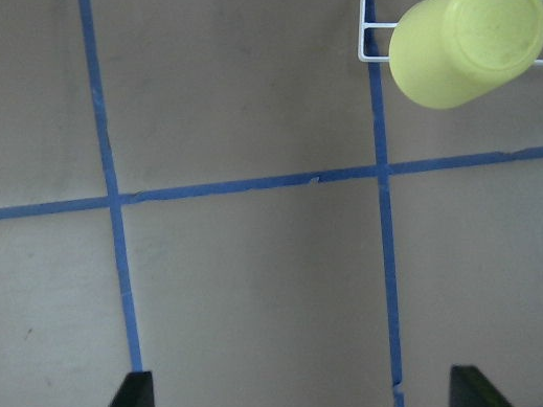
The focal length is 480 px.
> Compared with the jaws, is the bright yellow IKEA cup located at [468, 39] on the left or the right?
right
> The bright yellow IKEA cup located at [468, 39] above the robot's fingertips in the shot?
yes
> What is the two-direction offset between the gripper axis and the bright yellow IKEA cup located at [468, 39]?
right 97 mm, up 137 mm
